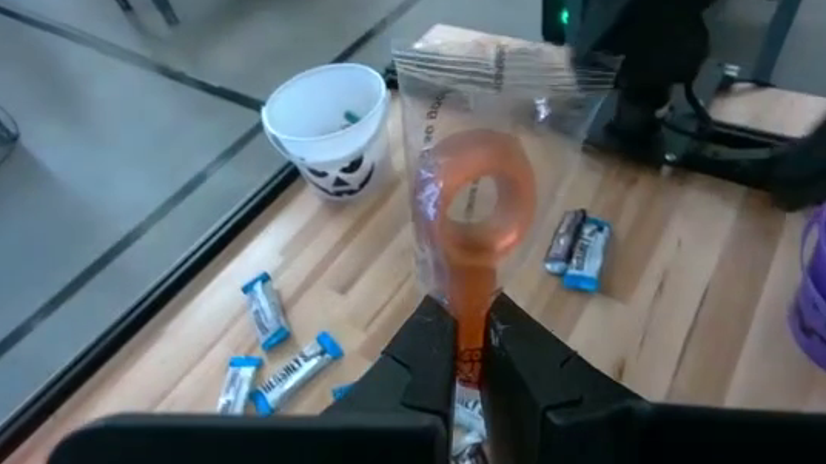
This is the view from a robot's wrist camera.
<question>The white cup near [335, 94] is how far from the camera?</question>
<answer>approx. 0.638 m</answer>
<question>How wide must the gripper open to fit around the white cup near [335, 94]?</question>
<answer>approx. 0.126 m</answer>
